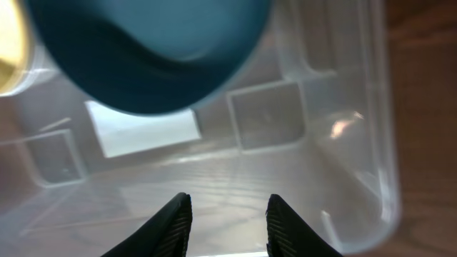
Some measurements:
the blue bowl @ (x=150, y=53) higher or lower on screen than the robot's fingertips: higher
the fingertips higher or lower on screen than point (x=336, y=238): higher
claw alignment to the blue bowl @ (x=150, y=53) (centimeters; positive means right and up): (-7.0, +4.6)
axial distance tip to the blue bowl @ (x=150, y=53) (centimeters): 14.6
